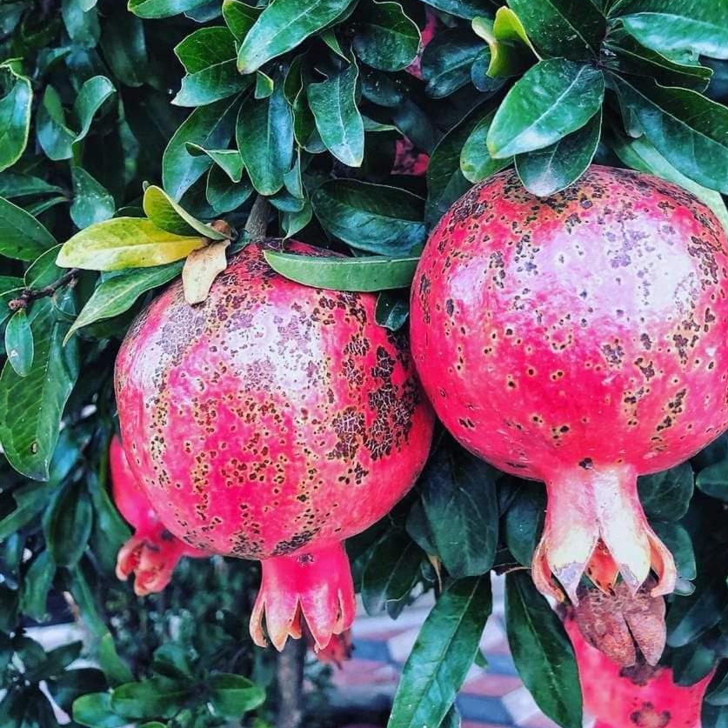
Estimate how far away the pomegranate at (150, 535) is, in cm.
36.2
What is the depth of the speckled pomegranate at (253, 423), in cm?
23.1
